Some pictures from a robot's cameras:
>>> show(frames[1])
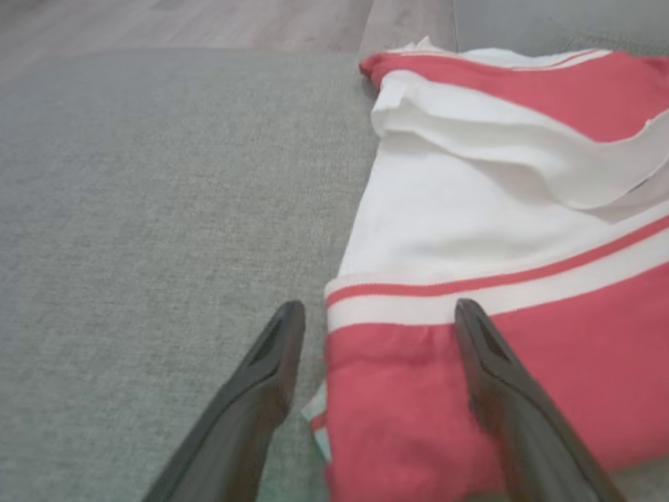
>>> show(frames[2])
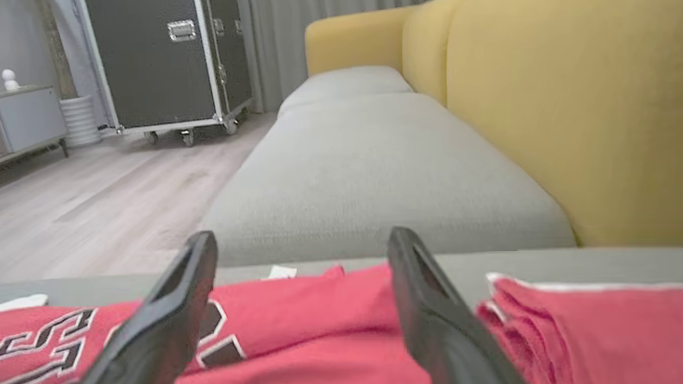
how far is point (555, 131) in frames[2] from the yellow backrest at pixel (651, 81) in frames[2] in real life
approximately 194 mm

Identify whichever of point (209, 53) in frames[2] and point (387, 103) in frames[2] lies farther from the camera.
point (209, 53) in frames[2]

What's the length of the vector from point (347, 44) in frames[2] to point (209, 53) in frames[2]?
approximately 848 mm

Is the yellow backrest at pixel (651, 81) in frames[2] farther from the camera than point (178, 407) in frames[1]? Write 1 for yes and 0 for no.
1

